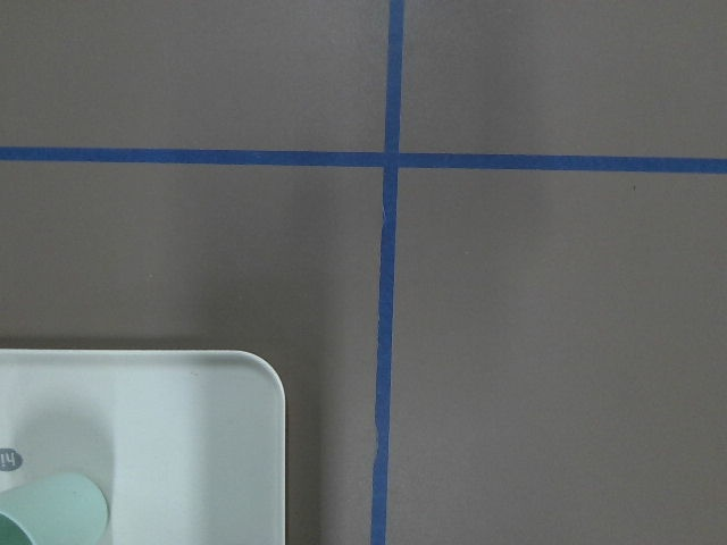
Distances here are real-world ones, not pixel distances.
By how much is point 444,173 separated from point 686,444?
0.807ft

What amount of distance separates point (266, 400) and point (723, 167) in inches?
13.73

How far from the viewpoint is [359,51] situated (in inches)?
14.37

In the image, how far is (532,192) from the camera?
0.358 m

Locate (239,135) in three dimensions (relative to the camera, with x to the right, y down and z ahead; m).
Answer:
(-0.088, -0.095, 0.368)

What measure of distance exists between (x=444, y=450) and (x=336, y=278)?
5.47 inches

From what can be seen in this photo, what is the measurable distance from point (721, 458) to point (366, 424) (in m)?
0.241

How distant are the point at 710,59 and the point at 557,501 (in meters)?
0.318

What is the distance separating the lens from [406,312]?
361mm

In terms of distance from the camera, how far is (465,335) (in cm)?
35.9

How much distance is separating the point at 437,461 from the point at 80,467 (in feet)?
0.823

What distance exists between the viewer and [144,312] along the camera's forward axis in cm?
37.0

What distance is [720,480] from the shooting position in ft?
1.151

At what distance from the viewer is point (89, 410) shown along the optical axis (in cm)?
36.8

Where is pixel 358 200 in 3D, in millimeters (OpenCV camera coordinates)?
(-4, -49, 364)

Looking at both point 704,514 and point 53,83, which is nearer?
point 704,514

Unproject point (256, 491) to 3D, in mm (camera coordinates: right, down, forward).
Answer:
(-74, 152, 361)

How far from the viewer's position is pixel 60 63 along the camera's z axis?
375 millimetres

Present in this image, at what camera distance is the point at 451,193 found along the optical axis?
361 mm
